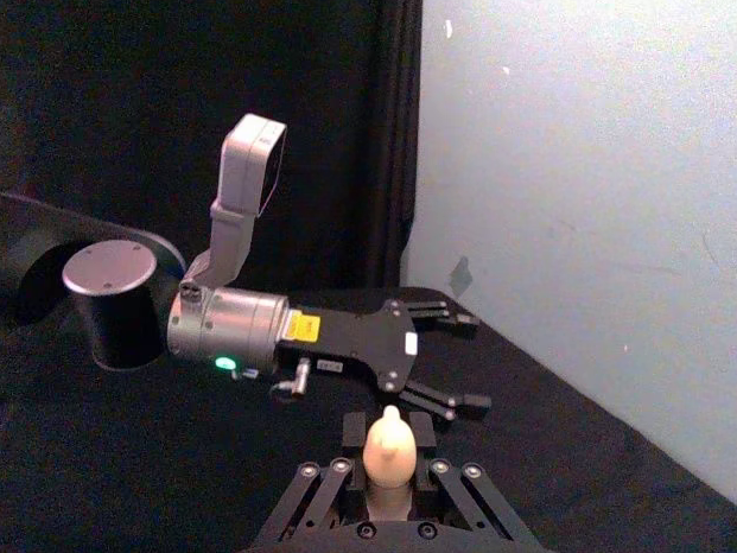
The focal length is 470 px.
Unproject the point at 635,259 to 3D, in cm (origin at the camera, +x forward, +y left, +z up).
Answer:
(48.2, -27.6, 1.8)

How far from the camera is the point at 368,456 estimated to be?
0.14m

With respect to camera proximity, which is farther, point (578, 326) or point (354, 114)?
point (354, 114)

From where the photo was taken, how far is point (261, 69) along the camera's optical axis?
0.85 m

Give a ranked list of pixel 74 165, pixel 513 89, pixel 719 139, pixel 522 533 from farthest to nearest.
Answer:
pixel 74 165, pixel 513 89, pixel 719 139, pixel 522 533

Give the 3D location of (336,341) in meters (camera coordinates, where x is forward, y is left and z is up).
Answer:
(0.329, 0.023, -0.046)

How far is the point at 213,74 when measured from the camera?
82.4 cm

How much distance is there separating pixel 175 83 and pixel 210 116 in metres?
0.08

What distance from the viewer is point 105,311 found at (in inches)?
11.88

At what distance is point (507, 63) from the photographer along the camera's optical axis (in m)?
0.66

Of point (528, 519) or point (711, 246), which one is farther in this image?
point (711, 246)

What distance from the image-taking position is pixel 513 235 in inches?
26.29

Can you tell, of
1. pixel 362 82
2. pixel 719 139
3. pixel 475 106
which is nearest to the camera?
pixel 719 139

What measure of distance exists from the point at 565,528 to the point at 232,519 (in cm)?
24.9

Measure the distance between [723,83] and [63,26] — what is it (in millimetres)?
883

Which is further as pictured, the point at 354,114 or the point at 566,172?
the point at 354,114

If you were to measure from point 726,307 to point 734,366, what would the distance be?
50mm

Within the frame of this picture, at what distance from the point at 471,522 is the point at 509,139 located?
63.1cm

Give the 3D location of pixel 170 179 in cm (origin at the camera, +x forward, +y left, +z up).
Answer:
(85.3, 36.4, 17.8)

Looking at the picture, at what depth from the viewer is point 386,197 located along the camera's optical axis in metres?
0.95

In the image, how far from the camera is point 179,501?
344 millimetres

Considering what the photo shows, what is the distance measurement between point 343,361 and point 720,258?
0.34 meters

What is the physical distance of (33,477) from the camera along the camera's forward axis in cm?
35.0
